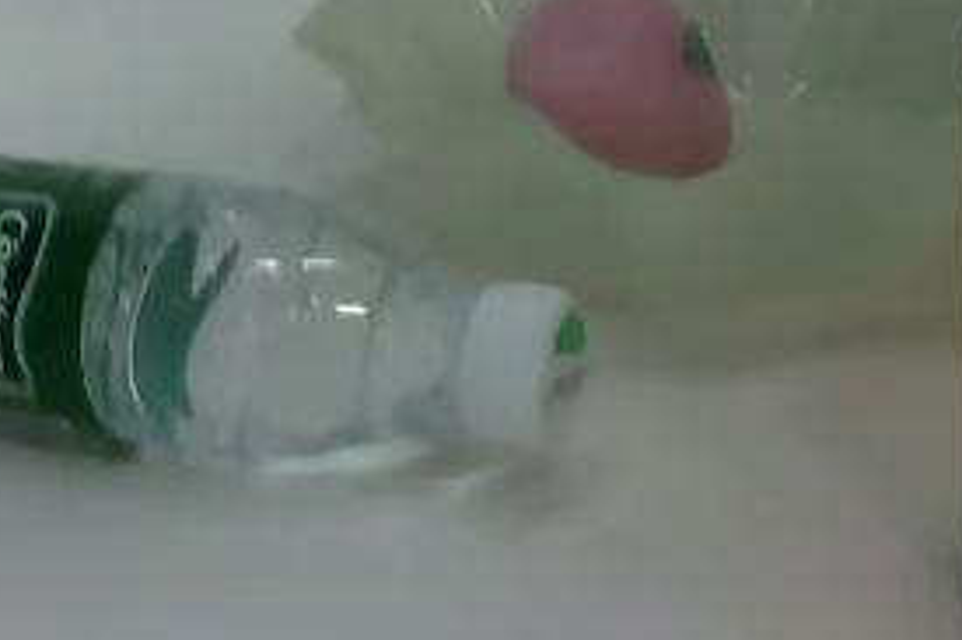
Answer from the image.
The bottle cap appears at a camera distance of 42 centimeters.
